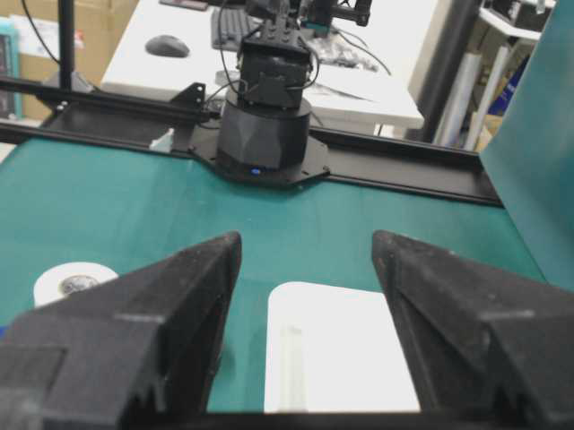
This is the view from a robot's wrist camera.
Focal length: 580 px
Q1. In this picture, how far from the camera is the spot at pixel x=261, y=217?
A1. 738 millimetres

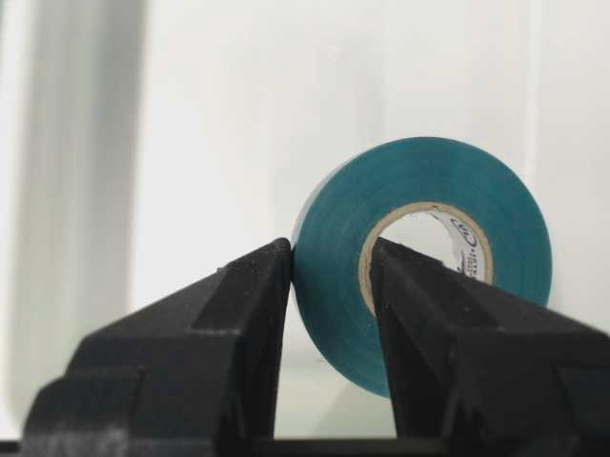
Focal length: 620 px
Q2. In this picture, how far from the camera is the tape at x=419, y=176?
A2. 159 millimetres

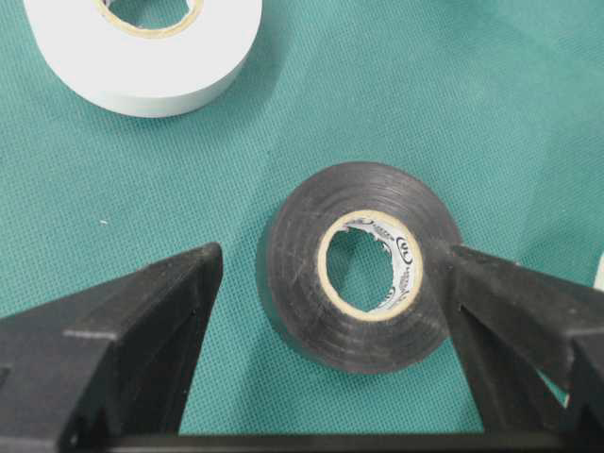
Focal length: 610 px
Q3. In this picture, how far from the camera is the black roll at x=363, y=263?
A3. 219 millimetres

